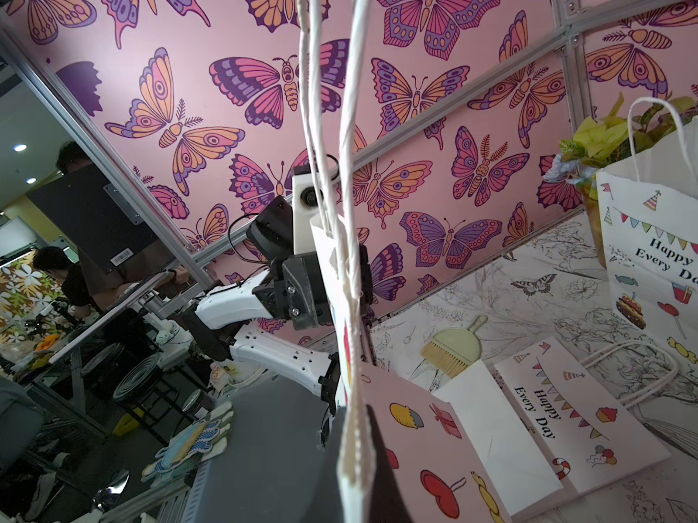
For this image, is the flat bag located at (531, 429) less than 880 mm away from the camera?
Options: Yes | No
Yes
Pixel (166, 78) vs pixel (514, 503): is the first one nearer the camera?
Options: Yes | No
No
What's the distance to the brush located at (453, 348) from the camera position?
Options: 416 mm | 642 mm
642 mm
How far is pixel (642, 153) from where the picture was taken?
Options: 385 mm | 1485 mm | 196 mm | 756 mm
385 mm
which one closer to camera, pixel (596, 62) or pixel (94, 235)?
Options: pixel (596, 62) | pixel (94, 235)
pixel (596, 62)
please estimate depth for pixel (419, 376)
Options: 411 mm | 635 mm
635 mm
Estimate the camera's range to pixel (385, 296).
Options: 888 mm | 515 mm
888 mm
